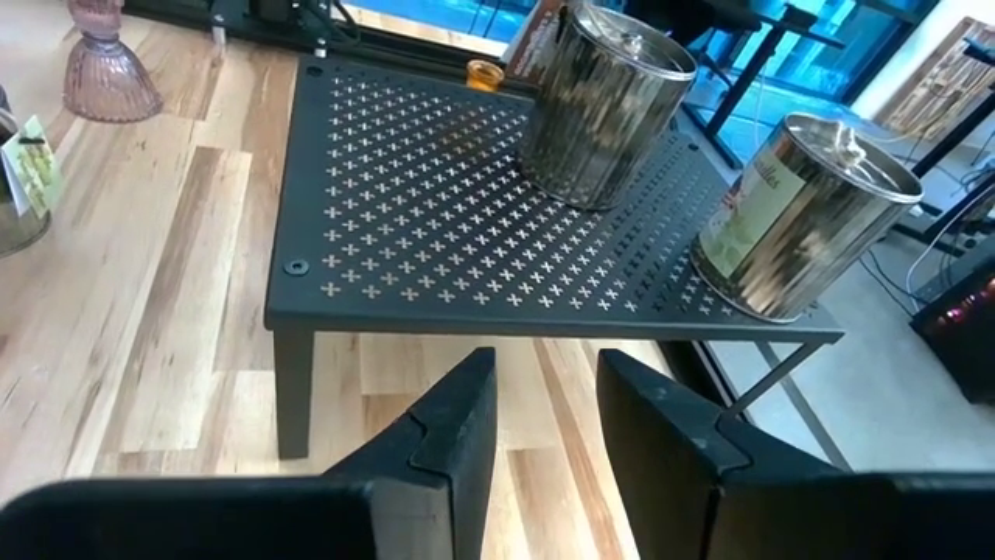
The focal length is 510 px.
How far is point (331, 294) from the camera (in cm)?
20.2
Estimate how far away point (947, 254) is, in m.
2.890
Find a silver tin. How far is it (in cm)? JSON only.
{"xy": [619, 72], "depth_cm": 25.4}
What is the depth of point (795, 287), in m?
0.271
